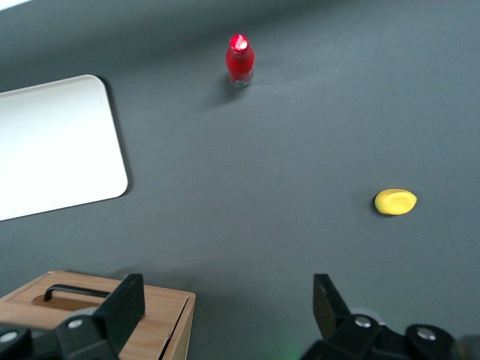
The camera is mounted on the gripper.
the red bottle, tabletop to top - 188 mm.
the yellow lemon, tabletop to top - 64 mm.
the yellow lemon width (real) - 53 mm.
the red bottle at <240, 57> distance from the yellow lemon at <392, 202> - 413 mm.
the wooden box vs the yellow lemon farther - The yellow lemon.
